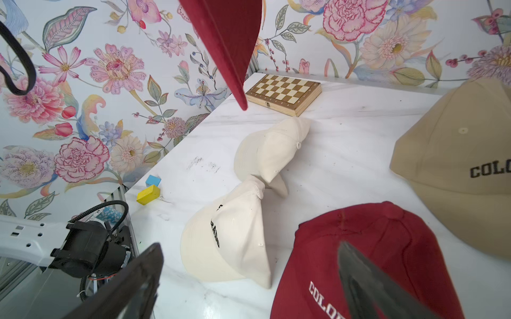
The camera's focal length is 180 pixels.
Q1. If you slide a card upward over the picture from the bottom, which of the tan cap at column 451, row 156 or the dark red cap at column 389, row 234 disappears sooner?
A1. The dark red cap

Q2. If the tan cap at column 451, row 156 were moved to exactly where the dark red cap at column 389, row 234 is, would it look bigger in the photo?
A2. Yes

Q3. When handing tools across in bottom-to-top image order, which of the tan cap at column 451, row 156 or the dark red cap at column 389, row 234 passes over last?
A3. The tan cap

